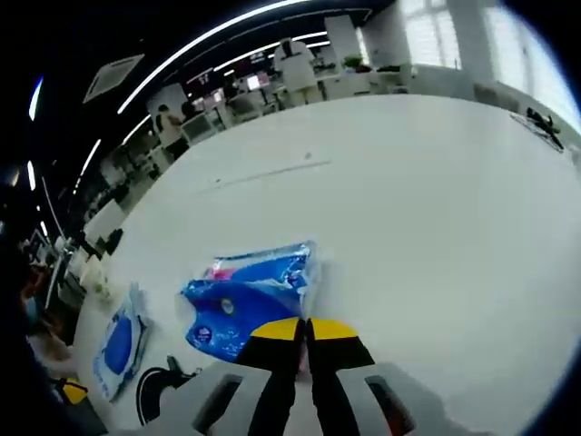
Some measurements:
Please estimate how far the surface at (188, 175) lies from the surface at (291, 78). 225.7 centimetres.
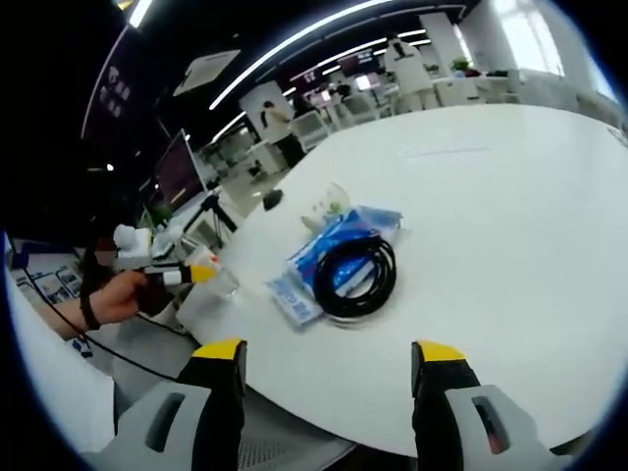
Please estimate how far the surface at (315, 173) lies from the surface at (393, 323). 58.3 centimetres.
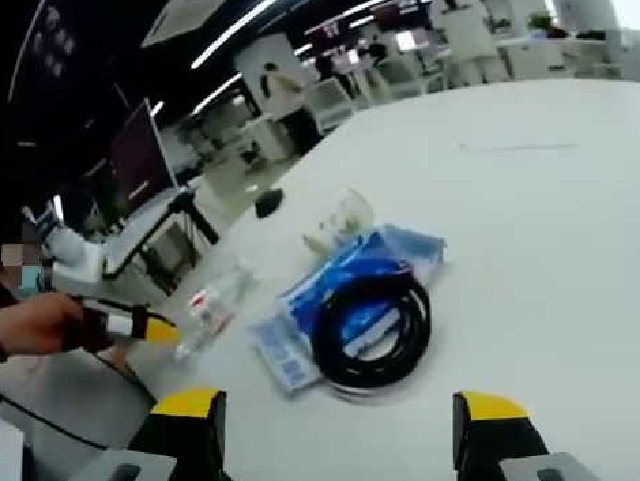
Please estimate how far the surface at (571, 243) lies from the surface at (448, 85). 294.6 centimetres.
